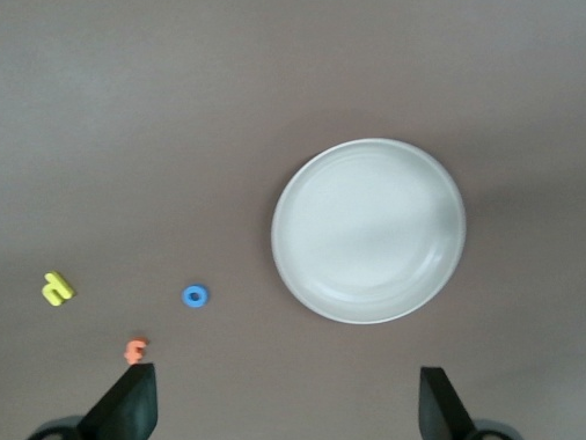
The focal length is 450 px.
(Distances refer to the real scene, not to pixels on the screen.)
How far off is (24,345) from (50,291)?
80 millimetres

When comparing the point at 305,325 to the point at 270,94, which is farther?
the point at 305,325

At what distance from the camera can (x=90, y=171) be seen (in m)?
0.46

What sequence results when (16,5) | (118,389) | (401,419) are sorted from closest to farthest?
(118,389), (16,5), (401,419)

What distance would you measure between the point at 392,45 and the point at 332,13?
0.213 ft

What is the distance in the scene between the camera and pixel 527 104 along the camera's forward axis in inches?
17.51

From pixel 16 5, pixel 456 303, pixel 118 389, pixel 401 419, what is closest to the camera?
pixel 118 389

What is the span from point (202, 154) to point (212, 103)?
52mm

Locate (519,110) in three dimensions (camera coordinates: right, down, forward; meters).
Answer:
(0.234, -0.113, 0.446)

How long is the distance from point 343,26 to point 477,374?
0.42m

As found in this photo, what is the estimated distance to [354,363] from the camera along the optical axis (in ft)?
1.72

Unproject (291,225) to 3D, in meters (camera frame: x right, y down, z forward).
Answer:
(-0.001, 0.005, 0.468)

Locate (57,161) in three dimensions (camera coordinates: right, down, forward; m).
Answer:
(-0.235, -0.059, 0.460)

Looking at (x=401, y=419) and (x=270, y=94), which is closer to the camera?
(x=270, y=94)

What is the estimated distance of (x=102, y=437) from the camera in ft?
0.39

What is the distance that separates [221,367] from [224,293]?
0.09 m

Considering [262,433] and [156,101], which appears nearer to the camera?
[156,101]

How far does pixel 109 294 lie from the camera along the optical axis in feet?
1.64

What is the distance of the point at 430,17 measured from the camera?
1.389 feet

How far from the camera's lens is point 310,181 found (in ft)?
1.50

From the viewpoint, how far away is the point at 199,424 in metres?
0.54

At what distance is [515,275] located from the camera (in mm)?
494

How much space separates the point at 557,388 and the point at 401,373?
20.0cm
